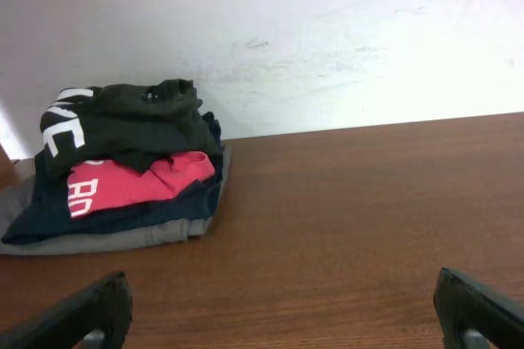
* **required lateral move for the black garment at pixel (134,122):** left
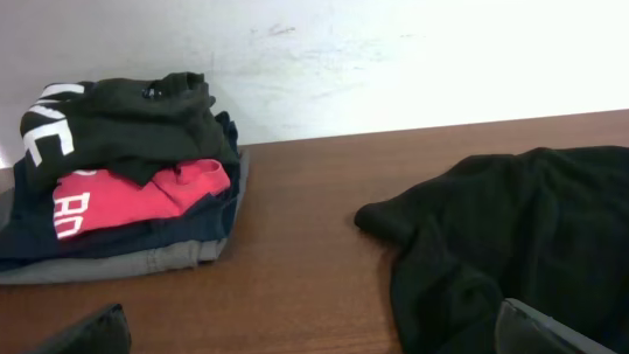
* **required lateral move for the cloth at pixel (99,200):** left
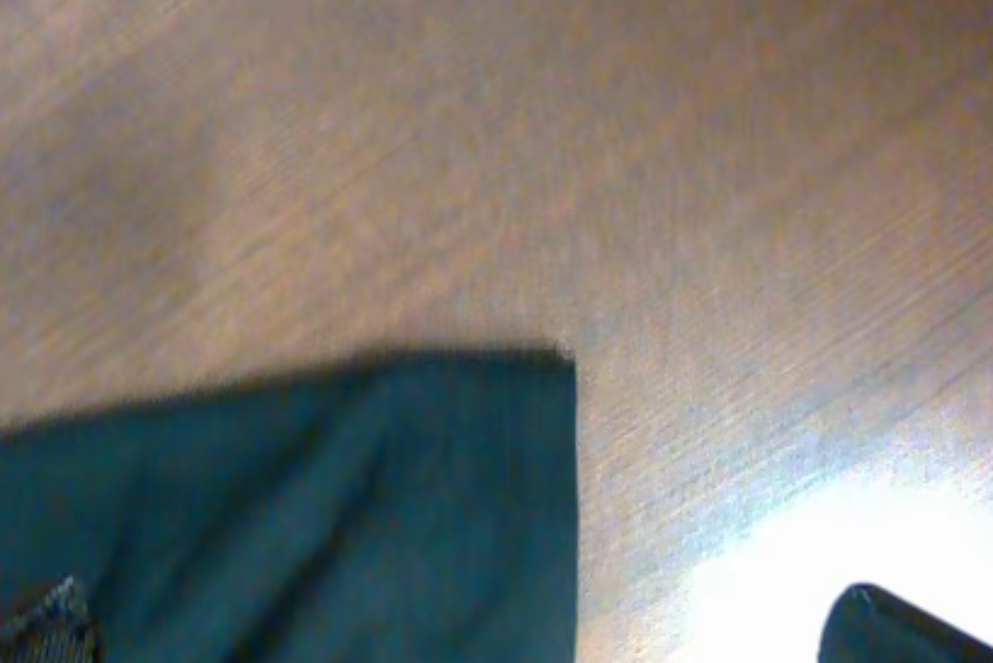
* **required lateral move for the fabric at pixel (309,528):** left
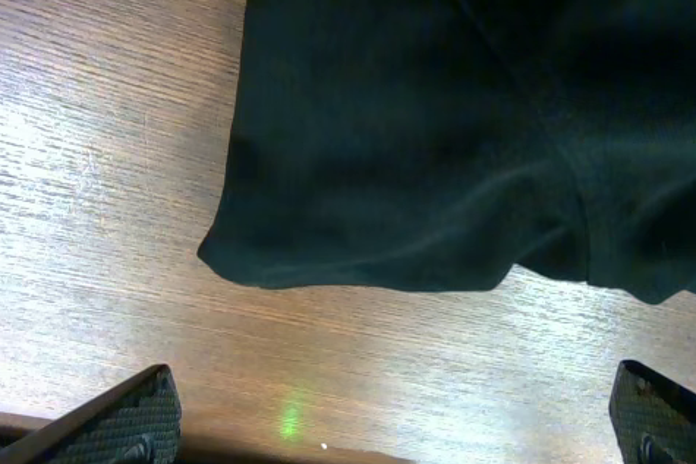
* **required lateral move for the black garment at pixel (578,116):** right
